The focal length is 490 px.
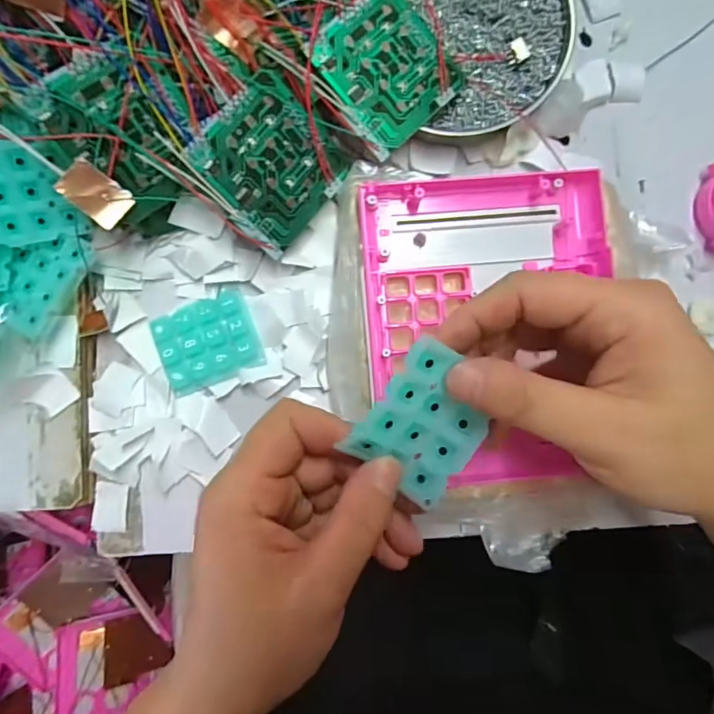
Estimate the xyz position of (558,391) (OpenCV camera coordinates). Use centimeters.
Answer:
(6.9, 1.2, 16.6)

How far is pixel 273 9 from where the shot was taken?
241 mm

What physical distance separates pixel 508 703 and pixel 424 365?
0.776ft

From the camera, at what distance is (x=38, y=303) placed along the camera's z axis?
0.269m

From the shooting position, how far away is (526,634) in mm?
313

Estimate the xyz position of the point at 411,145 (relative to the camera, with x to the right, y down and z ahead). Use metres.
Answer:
(0.034, -0.130, 0.295)

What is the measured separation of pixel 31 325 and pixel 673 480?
0.307 metres

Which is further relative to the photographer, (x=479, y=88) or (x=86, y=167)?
(x=479, y=88)

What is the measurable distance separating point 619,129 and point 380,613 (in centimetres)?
33.8

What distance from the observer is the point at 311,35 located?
0.252 m

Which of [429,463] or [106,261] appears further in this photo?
[106,261]

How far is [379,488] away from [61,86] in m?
0.235

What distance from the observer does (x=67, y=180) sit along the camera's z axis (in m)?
0.242

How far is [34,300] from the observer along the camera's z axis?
0.268 metres

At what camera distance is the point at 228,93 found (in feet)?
0.819

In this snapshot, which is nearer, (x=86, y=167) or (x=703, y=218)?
(x=86, y=167)

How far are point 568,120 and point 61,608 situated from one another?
2.404ft

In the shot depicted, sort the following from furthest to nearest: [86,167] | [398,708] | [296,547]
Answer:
[398,708], [86,167], [296,547]

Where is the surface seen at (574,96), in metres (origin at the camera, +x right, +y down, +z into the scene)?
(0.133, -0.159, 0.291)

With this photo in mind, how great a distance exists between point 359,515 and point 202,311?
162 mm

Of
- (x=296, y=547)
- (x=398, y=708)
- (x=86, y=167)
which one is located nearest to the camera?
(x=296, y=547)

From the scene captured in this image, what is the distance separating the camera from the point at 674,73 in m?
0.302

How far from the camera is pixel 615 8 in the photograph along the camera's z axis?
303mm
